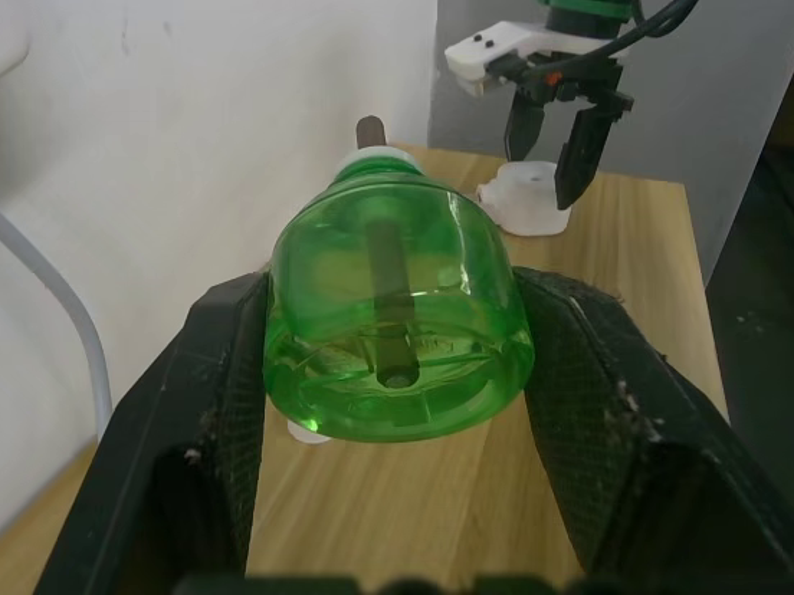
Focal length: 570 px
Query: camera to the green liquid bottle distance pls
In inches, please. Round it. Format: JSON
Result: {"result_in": 3}
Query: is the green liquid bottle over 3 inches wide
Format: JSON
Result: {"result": false}
